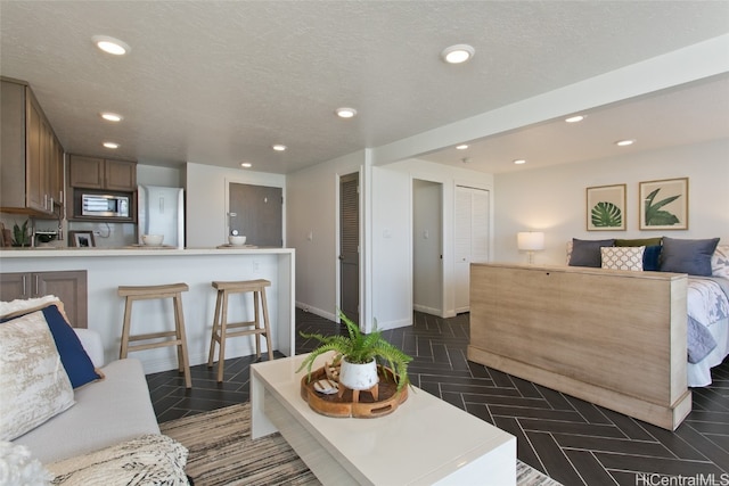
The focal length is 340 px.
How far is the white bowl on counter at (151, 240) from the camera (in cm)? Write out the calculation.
Endpoints: (141, 239), (163, 239)
True span ≈ 17.7 cm
Span in the image = 163 - 141 = 22 px
Distance from the camera = focal length · true span / span in the image = 340 · 17.7 / 22 = 273.5 cm
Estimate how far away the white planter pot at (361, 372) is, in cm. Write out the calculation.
Endpoints: (338, 376), (378, 376)
True span ≈ 16.0 cm
Span in the image = 378 - 338 = 40 px
Distance from the camera = focal length · true span / span in the image = 340 · 16.0 / 40 = 136.0 cm
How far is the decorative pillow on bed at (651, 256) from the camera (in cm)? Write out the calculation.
Endpoints: (653, 245), (649, 270)
True span ≈ 28.8 cm
Span in the image = √((653 - 649)² + (270 - 245)²) = 25 px
Distance from the camera = focal length · true span / span in the image = 340 · 28.8 / 25 = 391.7 cm
